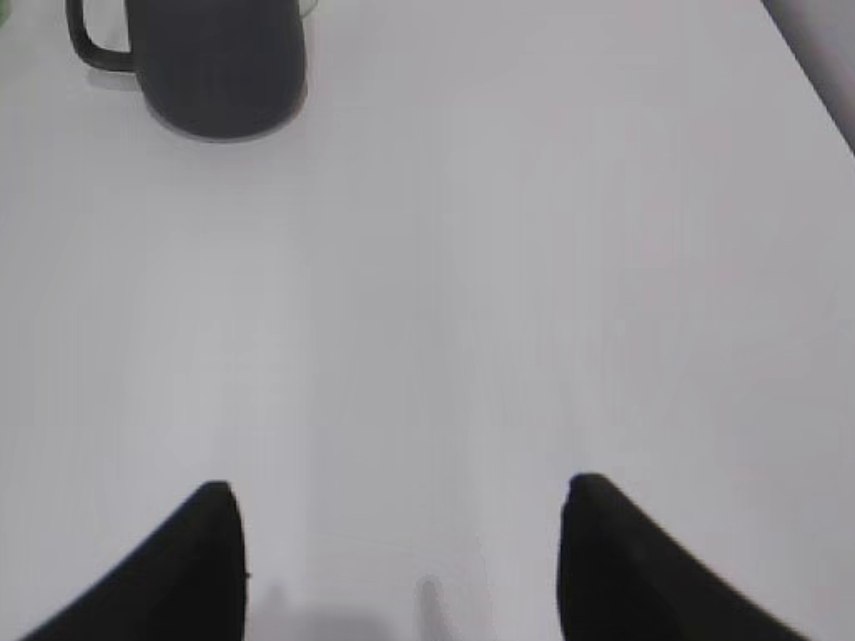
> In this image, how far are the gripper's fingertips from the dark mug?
0.326 metres
